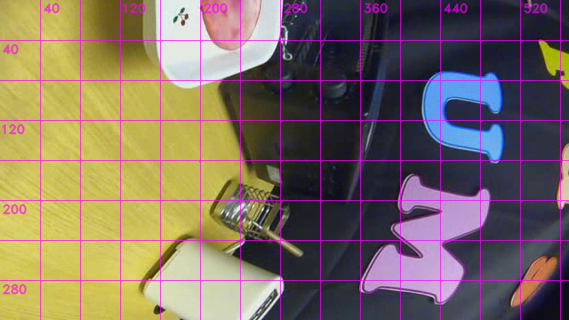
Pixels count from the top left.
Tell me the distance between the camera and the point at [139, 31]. About 9.3 inches.
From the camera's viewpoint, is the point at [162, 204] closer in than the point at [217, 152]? yes
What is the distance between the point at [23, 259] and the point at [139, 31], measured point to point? Around 10.7 inches, point to point.
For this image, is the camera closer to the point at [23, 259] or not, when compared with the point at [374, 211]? yes
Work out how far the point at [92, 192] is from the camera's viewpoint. I'd say 10.0 inches.
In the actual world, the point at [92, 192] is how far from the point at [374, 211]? Just about 28.9 inches.
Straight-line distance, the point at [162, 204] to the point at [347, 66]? That's roughly 11.6 inches.
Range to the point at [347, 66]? The depth is 14.5 inches.
